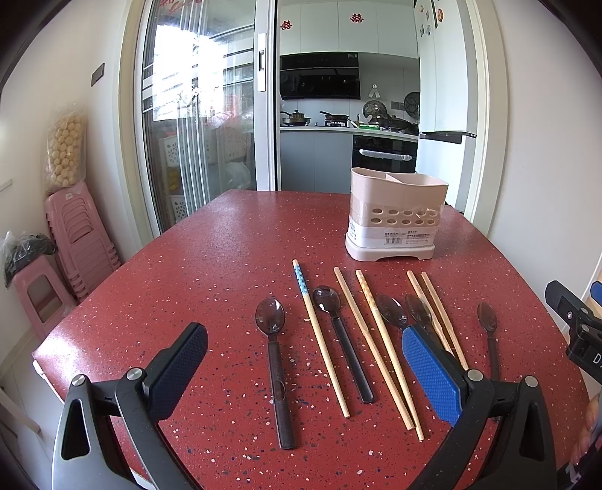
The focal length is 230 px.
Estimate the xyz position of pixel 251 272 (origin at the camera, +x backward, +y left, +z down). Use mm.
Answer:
(-327, 75, 21)

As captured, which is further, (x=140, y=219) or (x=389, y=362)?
(x=140, y=219)

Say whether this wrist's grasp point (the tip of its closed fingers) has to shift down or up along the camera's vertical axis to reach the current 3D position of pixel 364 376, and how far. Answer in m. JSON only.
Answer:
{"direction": "down", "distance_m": 0.069}

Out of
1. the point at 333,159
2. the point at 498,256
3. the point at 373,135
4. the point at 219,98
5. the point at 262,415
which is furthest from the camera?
the point at 333,159

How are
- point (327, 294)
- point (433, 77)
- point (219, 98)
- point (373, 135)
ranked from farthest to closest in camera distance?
point (373, 135)
point (433, 77)
point (219, 98)
point (327, 294)

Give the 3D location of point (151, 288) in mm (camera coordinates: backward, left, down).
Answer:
(-288, 225, 45)

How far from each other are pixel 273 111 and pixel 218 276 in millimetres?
555

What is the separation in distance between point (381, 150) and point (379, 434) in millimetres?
2040

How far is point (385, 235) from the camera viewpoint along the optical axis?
32.8 cm

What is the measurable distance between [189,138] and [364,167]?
1.547 m

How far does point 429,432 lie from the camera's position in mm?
126

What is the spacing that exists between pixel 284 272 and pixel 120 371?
25.2cm

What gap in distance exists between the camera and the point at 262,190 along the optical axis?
2.380 ft

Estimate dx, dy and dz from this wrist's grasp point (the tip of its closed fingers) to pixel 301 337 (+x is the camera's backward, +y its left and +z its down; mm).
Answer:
(-95, 2, 46)

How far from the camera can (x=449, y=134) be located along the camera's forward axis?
2.232 ft

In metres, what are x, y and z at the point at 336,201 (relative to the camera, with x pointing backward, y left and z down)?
(-0.617, -0.090, -0.154)

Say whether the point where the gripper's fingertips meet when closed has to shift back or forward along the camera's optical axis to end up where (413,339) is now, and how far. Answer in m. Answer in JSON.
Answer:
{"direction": "back", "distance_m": 0.038}

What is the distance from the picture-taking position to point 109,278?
0.992ft

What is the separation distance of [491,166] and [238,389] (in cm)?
71.2

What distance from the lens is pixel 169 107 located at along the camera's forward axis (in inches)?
26.19

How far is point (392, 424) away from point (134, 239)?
4.297 ft

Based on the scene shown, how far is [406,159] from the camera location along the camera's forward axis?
1.714 meters

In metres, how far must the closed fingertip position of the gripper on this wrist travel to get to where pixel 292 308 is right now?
0.135

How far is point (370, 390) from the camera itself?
6.60 inches

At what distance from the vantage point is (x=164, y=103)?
66.0cm

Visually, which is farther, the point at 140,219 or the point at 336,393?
the point at 140,219
